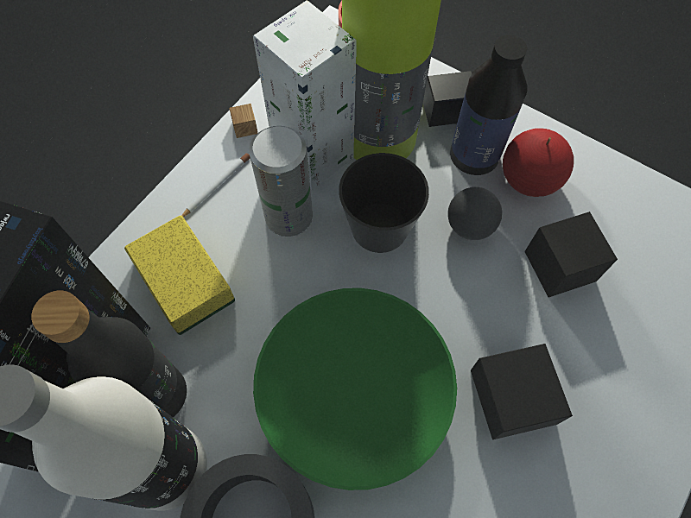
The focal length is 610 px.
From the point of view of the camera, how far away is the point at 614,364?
61.3cm

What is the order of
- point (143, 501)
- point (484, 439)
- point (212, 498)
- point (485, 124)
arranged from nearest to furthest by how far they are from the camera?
point (143, 501) < point (212, 498) < point (484, 439) < point (485, 124)

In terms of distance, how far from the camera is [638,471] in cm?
57.0

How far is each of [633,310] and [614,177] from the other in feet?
0.535

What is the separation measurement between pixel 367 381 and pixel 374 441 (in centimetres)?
5.8

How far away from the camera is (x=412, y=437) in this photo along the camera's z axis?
0.567 m

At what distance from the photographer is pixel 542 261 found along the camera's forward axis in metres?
0.630

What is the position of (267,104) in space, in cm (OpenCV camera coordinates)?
(-8.1, -15.9, 63.2)

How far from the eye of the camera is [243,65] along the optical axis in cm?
157.1

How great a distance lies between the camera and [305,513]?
510 millimetres

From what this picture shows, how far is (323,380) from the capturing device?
1.974ft

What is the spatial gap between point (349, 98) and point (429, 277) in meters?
0.203

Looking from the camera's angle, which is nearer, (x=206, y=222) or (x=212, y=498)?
(x=212, y=498)

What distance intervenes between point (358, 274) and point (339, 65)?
216 mm

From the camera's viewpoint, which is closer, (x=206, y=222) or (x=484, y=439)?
(x=484, y=439)

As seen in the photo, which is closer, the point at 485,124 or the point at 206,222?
the point at 485,124

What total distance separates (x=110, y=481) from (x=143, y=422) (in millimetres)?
39

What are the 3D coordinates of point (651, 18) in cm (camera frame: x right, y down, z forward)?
(82.0, -64.4, 164.3)

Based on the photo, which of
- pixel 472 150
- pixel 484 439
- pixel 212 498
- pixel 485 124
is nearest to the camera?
pixel 212 498

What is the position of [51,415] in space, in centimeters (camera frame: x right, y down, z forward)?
(-15.3, 8.1, 31.9)

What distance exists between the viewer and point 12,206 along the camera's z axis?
0.418 metres

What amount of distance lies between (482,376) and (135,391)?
31.4 centimetres

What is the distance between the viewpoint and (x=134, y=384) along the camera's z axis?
47.6cm
